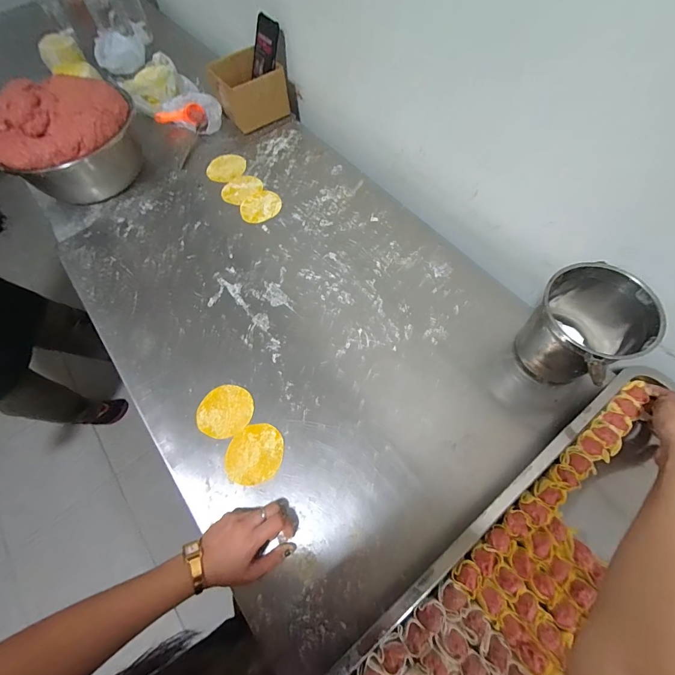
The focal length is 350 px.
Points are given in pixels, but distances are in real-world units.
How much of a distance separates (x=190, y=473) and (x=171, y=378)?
0.157 m

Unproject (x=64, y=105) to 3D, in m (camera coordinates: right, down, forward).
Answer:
(-0.493, -0.419, 0.630)

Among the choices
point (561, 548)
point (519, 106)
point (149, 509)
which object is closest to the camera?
point (561, 548)

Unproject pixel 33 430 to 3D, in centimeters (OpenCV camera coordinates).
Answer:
(-107.1, 32.8, 123.1)

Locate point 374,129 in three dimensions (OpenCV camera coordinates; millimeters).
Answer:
(76, -427, 717)

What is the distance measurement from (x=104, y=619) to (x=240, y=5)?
120.0 centimetres

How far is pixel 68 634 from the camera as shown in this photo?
0.301 metres

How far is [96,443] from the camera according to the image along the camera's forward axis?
1295mm

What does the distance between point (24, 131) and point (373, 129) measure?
24.55 inches

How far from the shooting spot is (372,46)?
699 mm

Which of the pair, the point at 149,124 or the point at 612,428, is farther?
the point at 149,124

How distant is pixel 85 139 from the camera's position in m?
0.618

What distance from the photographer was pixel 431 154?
64.4 cm

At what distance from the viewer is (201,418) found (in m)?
0.533

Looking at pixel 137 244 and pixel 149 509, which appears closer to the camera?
pixel 137 244

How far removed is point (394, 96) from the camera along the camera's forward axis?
0.684m

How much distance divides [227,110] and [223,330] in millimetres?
575

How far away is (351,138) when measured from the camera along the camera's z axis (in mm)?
754

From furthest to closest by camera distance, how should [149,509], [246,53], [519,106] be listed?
[149,509]
[246,53]
[519,106]

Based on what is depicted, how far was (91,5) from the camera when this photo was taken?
0.913 meters

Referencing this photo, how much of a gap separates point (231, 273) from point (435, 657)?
61.9 centimetres

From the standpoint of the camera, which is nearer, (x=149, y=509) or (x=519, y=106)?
(x=519, y=106)

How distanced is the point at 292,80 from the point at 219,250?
47.9 cm
